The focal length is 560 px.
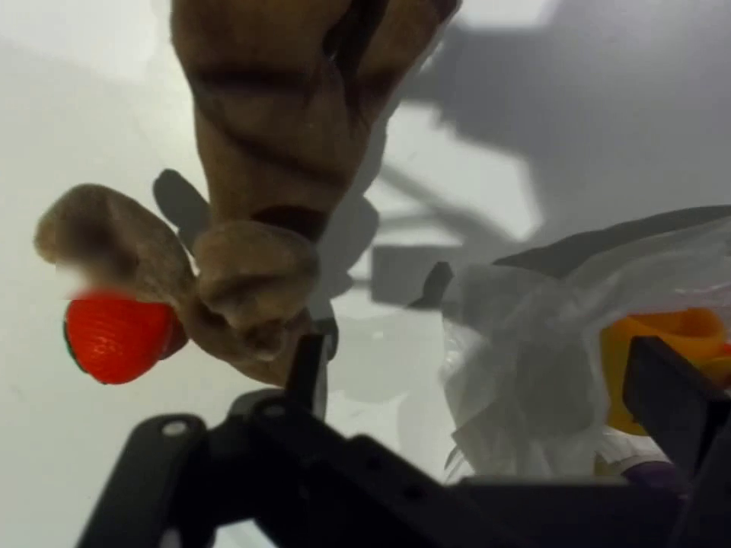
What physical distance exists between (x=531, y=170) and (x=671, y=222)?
0.070m

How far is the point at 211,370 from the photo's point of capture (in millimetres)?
293

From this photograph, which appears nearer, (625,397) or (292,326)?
(625,397)

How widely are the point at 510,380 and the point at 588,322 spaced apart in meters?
0.042

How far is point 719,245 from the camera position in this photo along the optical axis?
24.5 cm

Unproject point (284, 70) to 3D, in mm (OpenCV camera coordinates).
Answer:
(-25, -62, 171)

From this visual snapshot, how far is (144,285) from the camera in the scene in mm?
216

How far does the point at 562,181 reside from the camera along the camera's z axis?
9.97 inches

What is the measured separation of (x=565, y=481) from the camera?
0.320 ft

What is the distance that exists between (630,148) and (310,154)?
14.8 cm

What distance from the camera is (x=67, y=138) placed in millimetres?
259

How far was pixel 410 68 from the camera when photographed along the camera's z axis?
0.241m

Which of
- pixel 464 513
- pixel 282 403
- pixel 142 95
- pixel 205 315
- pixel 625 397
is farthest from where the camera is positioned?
pixel 142 95

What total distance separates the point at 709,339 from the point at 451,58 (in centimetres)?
16.9

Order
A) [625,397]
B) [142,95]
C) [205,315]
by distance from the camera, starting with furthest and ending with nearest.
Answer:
[142,95], [205,315], [625,397]

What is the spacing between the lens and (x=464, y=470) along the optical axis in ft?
0.987

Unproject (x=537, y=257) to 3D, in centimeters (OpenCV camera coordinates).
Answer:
(8.2, -0.8, 26.5)

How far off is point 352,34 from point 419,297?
12.6 cm

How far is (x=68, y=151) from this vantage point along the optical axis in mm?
261

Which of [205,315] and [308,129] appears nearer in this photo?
[308,129]

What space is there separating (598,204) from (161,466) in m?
0.223

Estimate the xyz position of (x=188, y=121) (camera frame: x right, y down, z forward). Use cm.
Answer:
(-8.0, -6.9, 25.3)

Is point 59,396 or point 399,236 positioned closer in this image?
point 399,236
